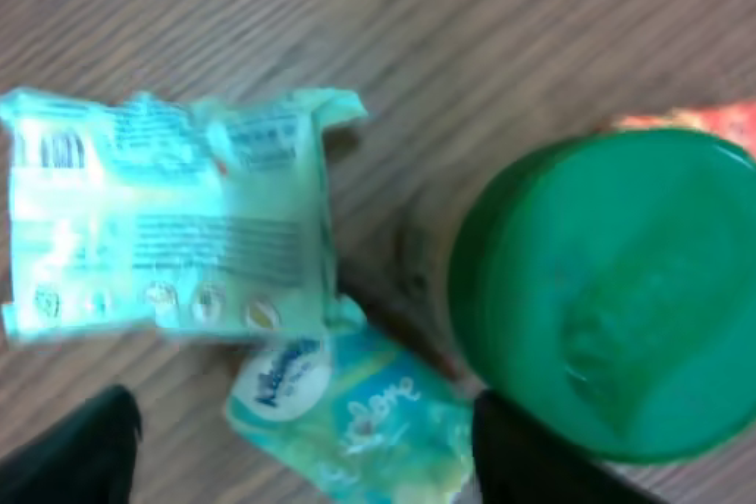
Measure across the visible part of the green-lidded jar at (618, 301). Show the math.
Actual span ≈ 6.4 cm
Edges: (618, 131), (618, 460)
Apparent span = 460 − 131 = 329 px
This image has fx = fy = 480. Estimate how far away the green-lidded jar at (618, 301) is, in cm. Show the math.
Distance = focal length × actual span / apparent span = 480 × 6.4 / 329 = 9.3 cm
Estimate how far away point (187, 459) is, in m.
0.18
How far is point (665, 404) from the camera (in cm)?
9.3
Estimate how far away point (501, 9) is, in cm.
16.7
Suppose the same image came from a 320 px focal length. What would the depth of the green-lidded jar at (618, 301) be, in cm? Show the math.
Distance = focal length × actual span / apparent span = 320 × 6.4 / 329 = 6.2 cm
